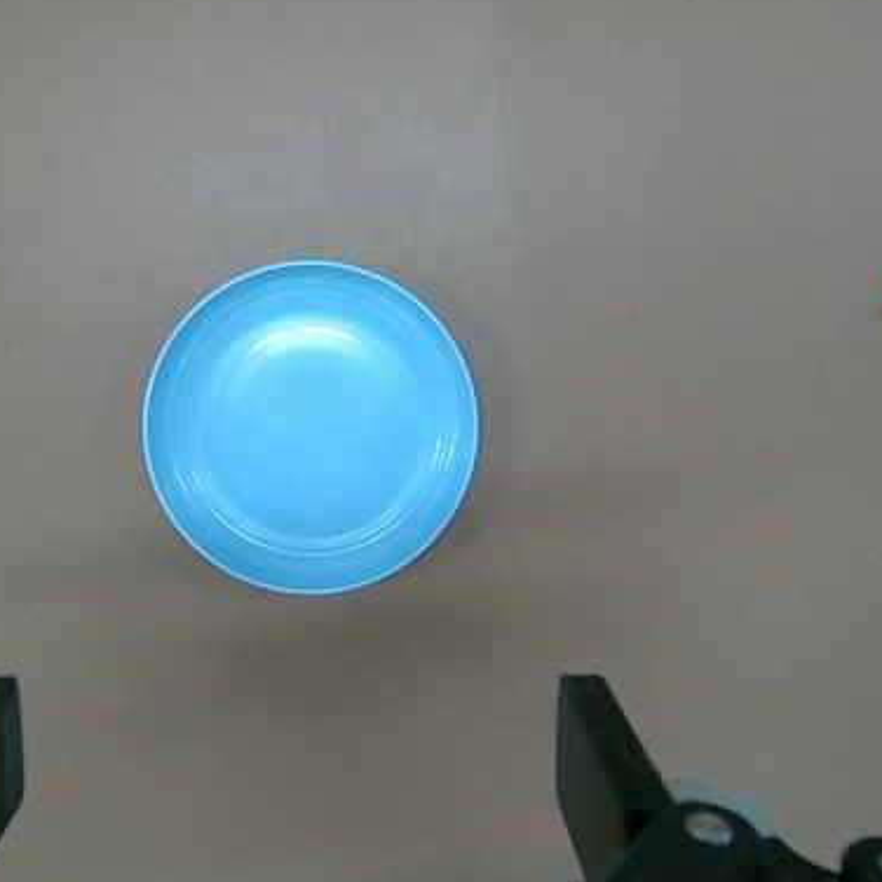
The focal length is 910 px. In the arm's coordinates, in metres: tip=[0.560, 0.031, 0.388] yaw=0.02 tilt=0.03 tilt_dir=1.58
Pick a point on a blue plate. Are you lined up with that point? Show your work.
Blue plate: at (308, 399)
Spot straight below the gripper: (334, 413)
Error right in the picture ≈ -0.016 m
Error up in the picture ≈ 0.008 m
Picture right, in the arm's axes = (cos(yaw), sin(yaw)) = (cos(0.02), sin(0.02)) = (1.000, 0.020)
Picture up, in the arm's axes = (-sin(yaw), cos(yaw)) = (-0.020, 1.000)
Move = error right · picture right + error up · picture up = -0.016 · (1.000, 0.020) + 0.008 · (-0.020, 1.000) = (-0.016, 0.008) m
Goal = tip + move = (0.560, 0.031) + (-0.016, 0.008) = (0.544, 0.039) m
Length of the move = √((-0.016)² + 0.008²) = 0.018 m
Lined up (within 0.02 m)? 0.018 < 0.02, so yes
